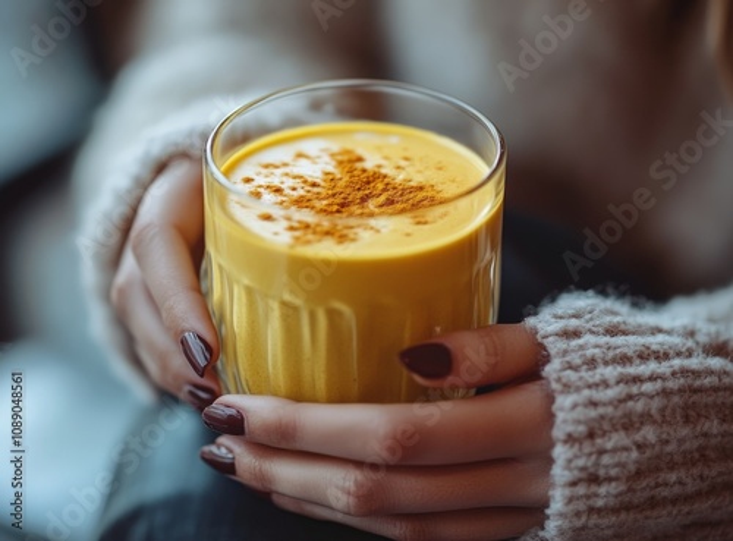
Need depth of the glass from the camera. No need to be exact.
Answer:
35 cm.
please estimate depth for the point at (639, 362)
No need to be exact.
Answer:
37 cm.
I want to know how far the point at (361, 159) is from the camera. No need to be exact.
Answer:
39 cm.
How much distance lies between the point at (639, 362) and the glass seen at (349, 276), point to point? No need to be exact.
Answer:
9 cm.
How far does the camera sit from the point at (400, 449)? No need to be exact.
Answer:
35 cm.
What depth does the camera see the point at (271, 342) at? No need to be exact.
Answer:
37 cm.
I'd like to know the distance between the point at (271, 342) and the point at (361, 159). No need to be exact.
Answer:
6 cm.
